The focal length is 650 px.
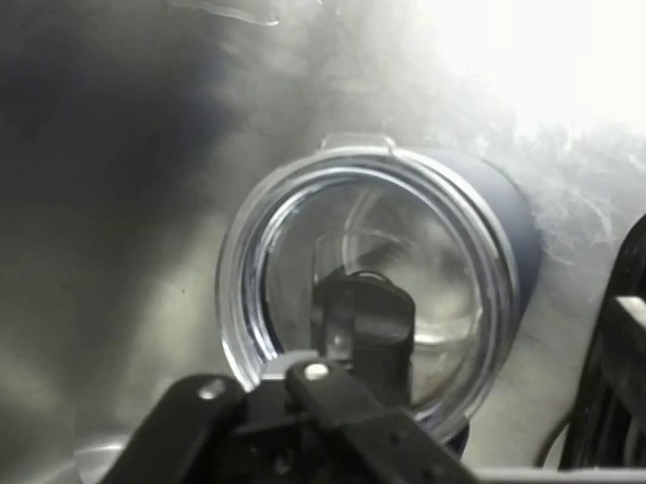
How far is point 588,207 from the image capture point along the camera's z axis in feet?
0.84

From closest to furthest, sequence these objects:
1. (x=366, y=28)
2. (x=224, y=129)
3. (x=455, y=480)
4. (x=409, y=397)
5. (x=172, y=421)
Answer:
(x=455, y=480) → (x=172, y=421) → (x=409, y=397) → (x=366, y=28) → (x=224, y=129)

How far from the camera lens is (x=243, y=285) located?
0.682 ft

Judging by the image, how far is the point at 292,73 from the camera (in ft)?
0.99

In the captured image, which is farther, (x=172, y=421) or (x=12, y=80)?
(x=12, y=80)

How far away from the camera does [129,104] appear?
278 mm

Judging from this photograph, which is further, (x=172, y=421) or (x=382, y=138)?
(x=382, y=138)

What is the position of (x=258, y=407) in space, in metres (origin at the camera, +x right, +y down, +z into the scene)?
(-0.012, 0.030, 0.119)

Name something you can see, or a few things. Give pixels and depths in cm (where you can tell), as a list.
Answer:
- navy cup (524, 222): 25.7 cm
- sink (68, 196): 26.9 cm
- clear lid (434, 270)

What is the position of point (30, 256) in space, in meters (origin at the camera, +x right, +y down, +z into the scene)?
(-0.115, 0.006, 0.265)

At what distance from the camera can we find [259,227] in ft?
0.67

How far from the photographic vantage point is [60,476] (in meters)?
0.33

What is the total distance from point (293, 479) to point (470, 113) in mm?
194

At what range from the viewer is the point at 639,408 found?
14.4cm

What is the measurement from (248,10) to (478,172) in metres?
0.13

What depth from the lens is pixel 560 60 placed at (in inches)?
10.01

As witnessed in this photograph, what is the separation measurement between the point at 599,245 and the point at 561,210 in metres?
0.02

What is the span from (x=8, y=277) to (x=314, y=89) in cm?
14.9
